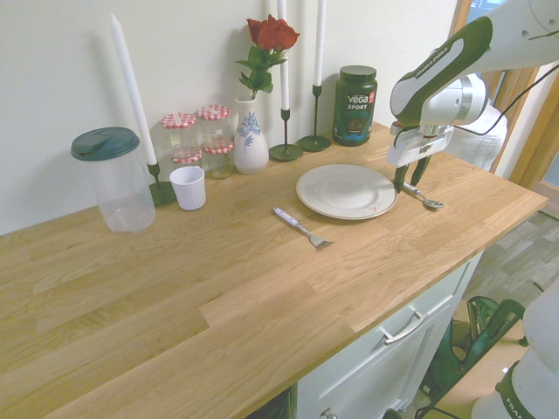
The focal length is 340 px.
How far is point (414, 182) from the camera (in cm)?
92.5
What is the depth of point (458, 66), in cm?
51.3
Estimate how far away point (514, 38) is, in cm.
45.0
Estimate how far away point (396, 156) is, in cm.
78.4
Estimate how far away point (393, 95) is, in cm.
66.8
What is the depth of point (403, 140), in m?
0.764
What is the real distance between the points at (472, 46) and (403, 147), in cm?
29.8
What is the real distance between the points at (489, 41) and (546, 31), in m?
0.065
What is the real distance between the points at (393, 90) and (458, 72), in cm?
15.8
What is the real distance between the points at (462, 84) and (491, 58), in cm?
15.8
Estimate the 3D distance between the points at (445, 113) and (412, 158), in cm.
18.4
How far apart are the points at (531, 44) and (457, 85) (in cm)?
19.3
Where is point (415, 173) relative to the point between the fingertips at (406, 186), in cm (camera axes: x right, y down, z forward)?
2.3, -3.5, -0.1
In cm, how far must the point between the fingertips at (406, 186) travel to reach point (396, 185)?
4.5
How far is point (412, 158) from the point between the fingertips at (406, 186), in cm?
11.6
